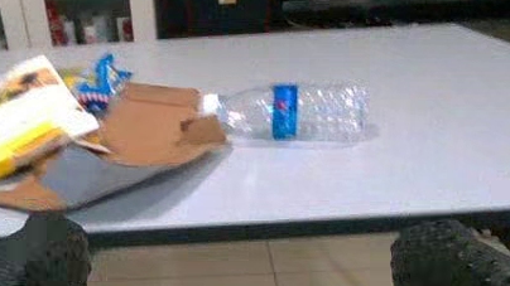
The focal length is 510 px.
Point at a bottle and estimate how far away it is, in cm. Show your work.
Location: (330, 112)
Endpoints: (215, 112), (366, 112)
Apparent span = 366 - 215 = 151 px
Real span ≈ 13.9 cm
Depth = focal length * real span / apparent span = 510 * 13.9 / 151 = 46.9 cm
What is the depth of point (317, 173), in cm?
41.4
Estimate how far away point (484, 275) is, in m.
0.075
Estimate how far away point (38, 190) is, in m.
0.399
